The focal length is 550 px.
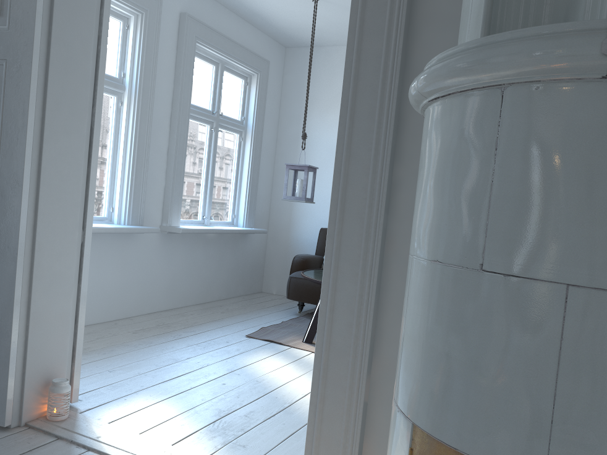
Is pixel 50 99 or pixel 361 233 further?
pixel 50 99

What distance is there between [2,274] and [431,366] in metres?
1.87

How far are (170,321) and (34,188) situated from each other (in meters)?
2.39

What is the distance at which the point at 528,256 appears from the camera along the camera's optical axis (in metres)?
0.87

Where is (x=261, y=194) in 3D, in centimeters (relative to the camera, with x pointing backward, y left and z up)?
(-612, 47, 37)

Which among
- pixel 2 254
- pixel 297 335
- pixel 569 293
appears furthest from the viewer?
pixel 297 335

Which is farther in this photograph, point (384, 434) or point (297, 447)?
point (297, 447)

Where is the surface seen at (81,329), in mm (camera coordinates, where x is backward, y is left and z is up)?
(-2509, 1019, -466)

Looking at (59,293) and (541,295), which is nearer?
(541,295)

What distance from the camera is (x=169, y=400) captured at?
107 inches

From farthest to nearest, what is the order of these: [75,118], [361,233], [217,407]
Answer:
[217,407]
[75,118]
[361,233]

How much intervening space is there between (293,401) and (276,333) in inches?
57.8

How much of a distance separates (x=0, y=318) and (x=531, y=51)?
217cm

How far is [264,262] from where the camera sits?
250 inches

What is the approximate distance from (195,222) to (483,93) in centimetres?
443

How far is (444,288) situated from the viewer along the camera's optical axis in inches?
39.3

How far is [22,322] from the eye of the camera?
2.25 meters

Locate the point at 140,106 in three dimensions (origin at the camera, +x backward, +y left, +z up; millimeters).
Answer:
(-4202, 1248, 927)

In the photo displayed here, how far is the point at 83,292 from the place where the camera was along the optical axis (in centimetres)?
250

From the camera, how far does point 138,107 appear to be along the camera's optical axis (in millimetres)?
4198

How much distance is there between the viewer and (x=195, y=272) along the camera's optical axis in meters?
5.17

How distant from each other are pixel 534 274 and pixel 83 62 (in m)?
2.14

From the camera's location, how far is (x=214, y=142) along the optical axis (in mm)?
5276
